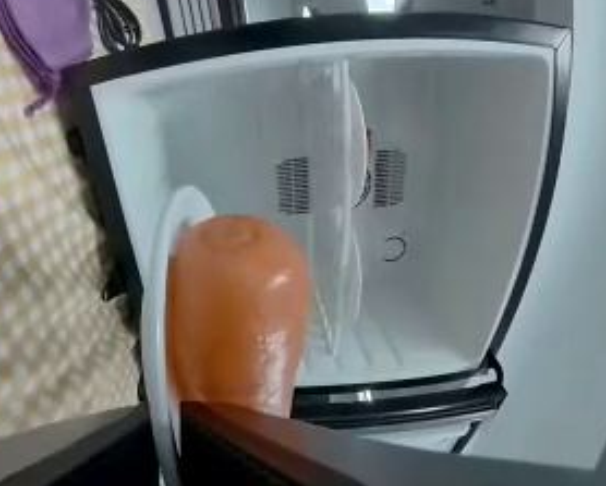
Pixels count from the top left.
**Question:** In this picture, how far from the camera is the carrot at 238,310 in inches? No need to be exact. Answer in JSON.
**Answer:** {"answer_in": 4}

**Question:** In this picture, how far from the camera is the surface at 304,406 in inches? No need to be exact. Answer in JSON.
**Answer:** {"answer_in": 15}

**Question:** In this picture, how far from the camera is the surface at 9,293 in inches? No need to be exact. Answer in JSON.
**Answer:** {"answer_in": 6}

